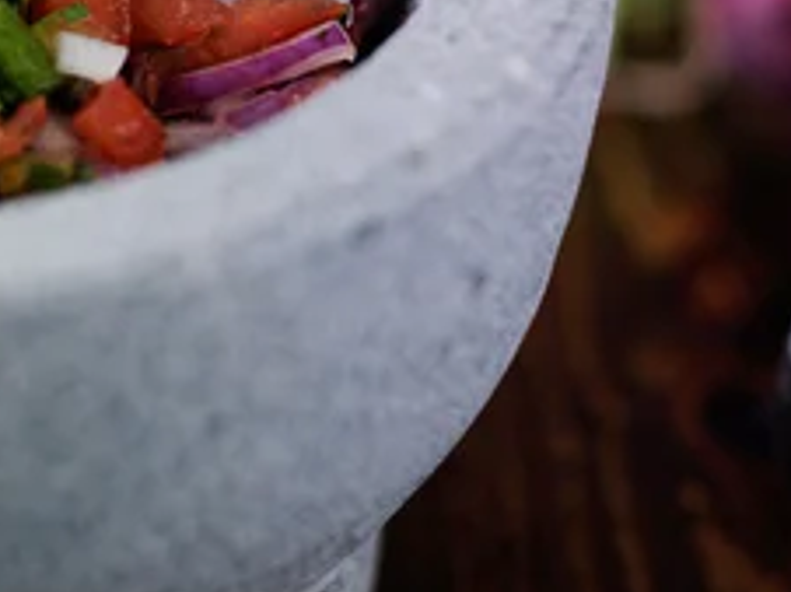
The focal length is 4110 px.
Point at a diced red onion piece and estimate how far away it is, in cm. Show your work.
Position in the image: (260, 68)
Opposite edges: (162, 99), (351, 40)
Span in pixels = √((351 − 162)² + (99 − 40)²) = 198 px
Physical span ≈ 1.8 cm
Distance from the camera = focal length × physical span / span in pixels = 4110 × 1.8 / 198 = 37.4 cm
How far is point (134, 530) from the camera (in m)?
0.333
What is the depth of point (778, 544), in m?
0.430
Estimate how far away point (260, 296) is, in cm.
32.7
